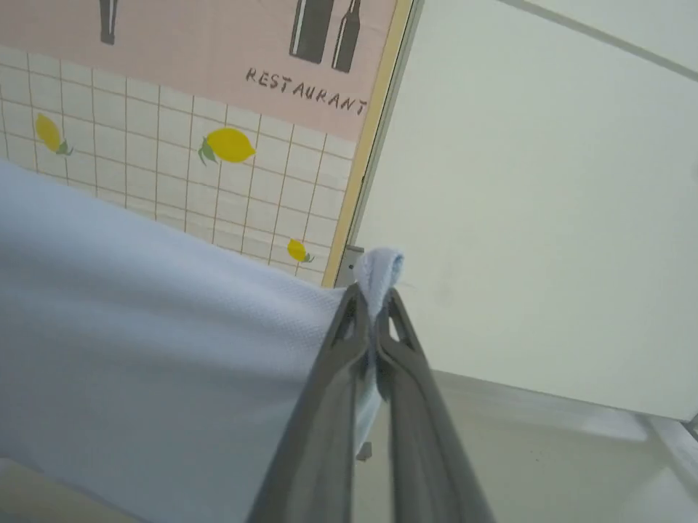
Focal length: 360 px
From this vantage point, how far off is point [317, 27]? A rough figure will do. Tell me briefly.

Point [317, 27] sits 47 centimeters from the camera.

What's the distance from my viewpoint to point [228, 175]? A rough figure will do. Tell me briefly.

Looking through the camera, point [228, 175] is about 56 centimeters away.

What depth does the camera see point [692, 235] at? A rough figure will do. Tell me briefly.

The depth of point [692, 235] is 74 centimeters.

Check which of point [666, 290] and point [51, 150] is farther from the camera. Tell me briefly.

Between point [51, 150] and point [666, 290], the one that lies farther from the camera is point [666, 290].

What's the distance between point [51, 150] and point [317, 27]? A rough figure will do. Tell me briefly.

The actual distance between point [51, 150] and point [317, 27] is close to 45 centimeters.

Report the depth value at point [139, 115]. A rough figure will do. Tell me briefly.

The range from the camera to point [139, 115] is 53 centimeters.

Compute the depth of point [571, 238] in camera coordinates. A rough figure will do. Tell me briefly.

Seen from the camera, point [571, 238] lies at a depth of 76 centimeters.

